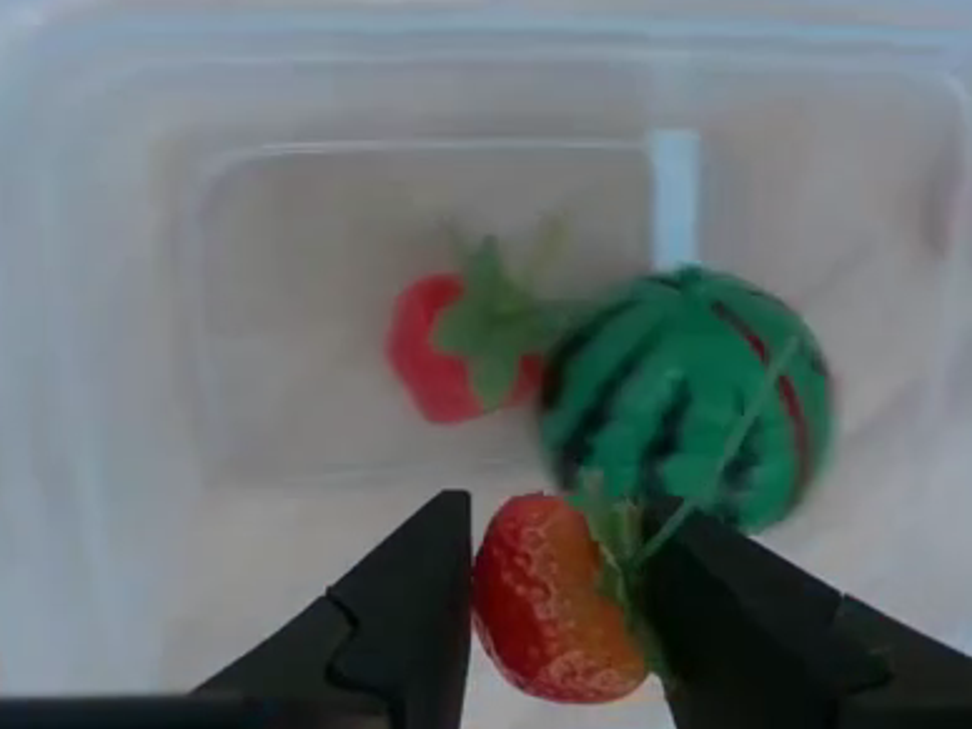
Q1. A puck slides from the green striped melon horizontally toward the left border of the image. Will it go over the image's central vertical line? Format: JSON
A1. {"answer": "yes"}

Q2. If y coordinates were measured upward from the bottom edge of the photo, which of the green striped melon or the small red strawberry at pixel x=552, y=597 would have the smaller y? Format: JSON
A2. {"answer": "the small red strawberry"}

Q3. Using clock directions with 12 straight ahead, is the green striped melon nearer 9 o'clock or 3 o'clock for someone behind the camera facing the same way? Format: JSON
A3. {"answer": "3 o'clock"}

Q4. A rangefinder aimed at the small red strawberry at pixel x=552, y=597 accidentally measured the green striped melon instead. Is the resulting reading for the small red strawberry at pixel x=552, y=597 too low or too high? Format: JSON
A4. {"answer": "too high"}

